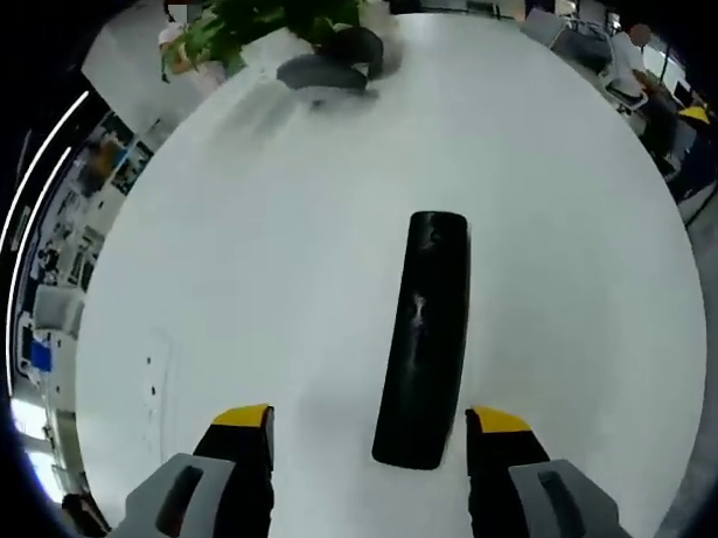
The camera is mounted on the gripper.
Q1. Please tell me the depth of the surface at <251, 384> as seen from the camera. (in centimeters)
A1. 14.7 cm

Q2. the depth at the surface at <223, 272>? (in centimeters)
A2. 19.4 cm

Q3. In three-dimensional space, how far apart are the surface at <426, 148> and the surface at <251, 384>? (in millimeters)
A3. 234 mm

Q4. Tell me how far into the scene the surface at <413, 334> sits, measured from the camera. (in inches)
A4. 5.0 in

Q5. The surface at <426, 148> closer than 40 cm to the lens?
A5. yes

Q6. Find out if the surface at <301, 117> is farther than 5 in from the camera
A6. yes

